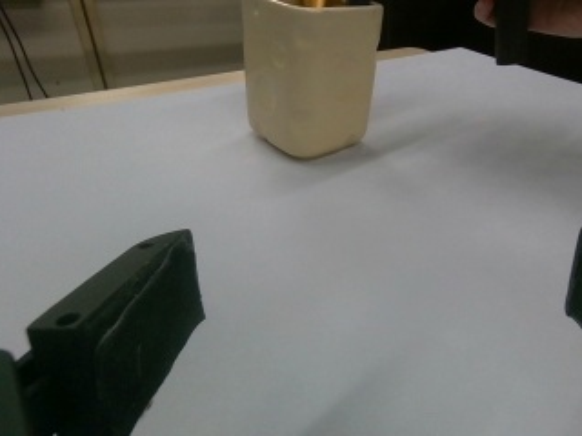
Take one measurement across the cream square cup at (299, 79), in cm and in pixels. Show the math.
True span ≈ 9.7 cm
Opposite edges: (246, 79), (373, 79)
Span in the image = 373 − 246 = 127 px
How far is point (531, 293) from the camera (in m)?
0.215
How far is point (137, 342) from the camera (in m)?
0.067
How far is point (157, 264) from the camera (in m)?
0.075
